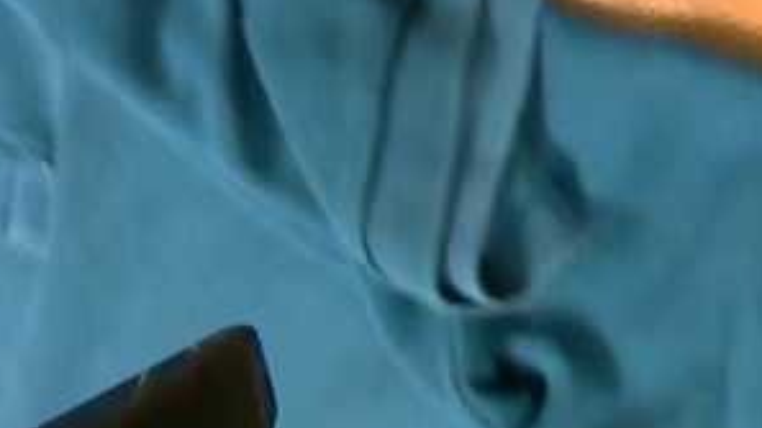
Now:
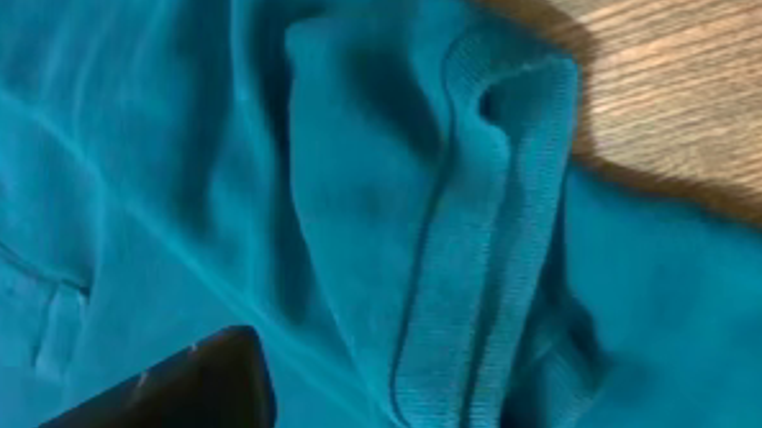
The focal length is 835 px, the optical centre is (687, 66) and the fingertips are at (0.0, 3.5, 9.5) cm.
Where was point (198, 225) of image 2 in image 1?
[151, 78]
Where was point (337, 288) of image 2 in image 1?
[302, 139]
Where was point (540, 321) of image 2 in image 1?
[518, 167]
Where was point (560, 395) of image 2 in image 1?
[542, 241]
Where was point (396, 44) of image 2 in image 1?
out of view
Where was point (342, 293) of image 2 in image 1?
[308, 144]
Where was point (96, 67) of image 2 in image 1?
out of view
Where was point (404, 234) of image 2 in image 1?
[368, 79]
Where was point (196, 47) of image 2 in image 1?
out of view
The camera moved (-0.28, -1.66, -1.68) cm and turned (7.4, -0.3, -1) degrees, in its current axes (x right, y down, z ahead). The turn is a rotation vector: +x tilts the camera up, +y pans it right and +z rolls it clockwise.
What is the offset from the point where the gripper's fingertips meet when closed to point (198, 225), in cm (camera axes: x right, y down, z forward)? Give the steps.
In image 1: (151, 78)
Lens distortion: small
With the camera's turn undone = (151, 78) rotated by (-7.4, 0.3, 1) degrees = (151, 177)
Parallax in y = 177 - 225 = -48 px
Pixels from centre = 177 - 66 = 111 px
Depth = (focal length × move down - pixels from centre × move ahead) / parallax = (835 × (-1.66) - 111 × (-1.68)) / (-48) = (-1386.1 - (-186.48)) / (-48) = -1199.62 / (-48) = 25.0 cm
Right of the camera ≈ -14.8 cm
Down from the camera ≈ 4.8 cm
Offset = (right, down, depth) - fingertips = (-14.8, 4.8, 25.0) - (0.0, 3.5, 9.5) = (-14.8, 1.3, 15.5) cm
Would the fingertips close on that exact spot? no
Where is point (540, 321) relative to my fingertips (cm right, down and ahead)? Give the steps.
In image 1: (518, 167)
Lens distortion: small
With the camera's turn undone = (518, 167) rotated by (-7.4, 0.3, 1) degrees = (516, 276)
Parallax in y = 276 - 321 = -45 px
Pixels from centre = 276 - 66 = 210 px
Depth = (focal length × move down - pixels from centre × move ahead) / parallax = (835 × (-1.66) - 210 × (-1.68)) / (-45) = (-1386.1 - (-352.8)) / (-45) = -1033.3 / (-45) = 23.0 cm
Right of the camera = (x - centre x) × depth / focal length = (540 - 687) × 23.0 / 835 = -4.0 cm
Down from the camera = (y - centre y) × depth / focal length = (321 - 66) × 23.0 / 835 = 7.0 cm
Offset = (right, down, depth) - fingertips = (-4.0, 7.0, 23.0) - (0.0, 3.5, 9.5) = (-4.0, 3.5, 13.5) cm
Would the fingertips close on that exact spot? no
